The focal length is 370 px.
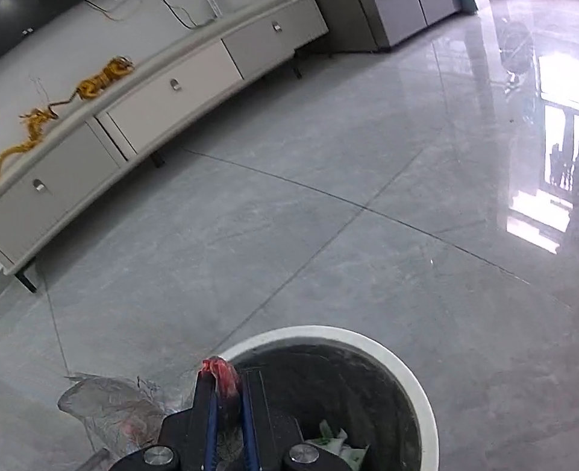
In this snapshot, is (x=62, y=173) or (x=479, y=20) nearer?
(x=62, y=173)

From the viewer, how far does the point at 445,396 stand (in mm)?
488

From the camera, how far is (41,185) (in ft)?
3.60

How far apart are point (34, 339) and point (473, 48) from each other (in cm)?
211.1

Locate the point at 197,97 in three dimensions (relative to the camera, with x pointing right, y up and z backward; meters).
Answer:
(-0.348, 0.563, -1.397)

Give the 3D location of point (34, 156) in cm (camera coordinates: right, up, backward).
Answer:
(-86.0, 31.0, -104.8)

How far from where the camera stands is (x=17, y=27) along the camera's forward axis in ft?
3.29

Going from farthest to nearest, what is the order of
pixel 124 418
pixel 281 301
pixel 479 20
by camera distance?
pixel 479 20, pixel 281 301, pixel 124 418

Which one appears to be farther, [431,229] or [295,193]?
[295,193]

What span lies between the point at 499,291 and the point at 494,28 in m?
1.75

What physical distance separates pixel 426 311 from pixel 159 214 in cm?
90.4

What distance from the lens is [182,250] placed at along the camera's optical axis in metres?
0.99

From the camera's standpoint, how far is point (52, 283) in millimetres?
1154

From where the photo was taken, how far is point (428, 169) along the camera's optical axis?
88.7 cm

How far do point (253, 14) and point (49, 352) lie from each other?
5.089 feet

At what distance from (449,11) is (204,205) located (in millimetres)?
1868

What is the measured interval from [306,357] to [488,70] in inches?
54.99

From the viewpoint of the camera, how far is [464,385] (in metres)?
0.49

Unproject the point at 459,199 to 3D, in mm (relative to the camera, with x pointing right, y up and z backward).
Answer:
(386, 90, -779)

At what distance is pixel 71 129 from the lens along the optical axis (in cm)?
111.3

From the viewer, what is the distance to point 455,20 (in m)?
1.79

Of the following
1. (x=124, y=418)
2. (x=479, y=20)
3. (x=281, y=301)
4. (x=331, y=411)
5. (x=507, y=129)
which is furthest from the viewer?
(x=479, y=20)
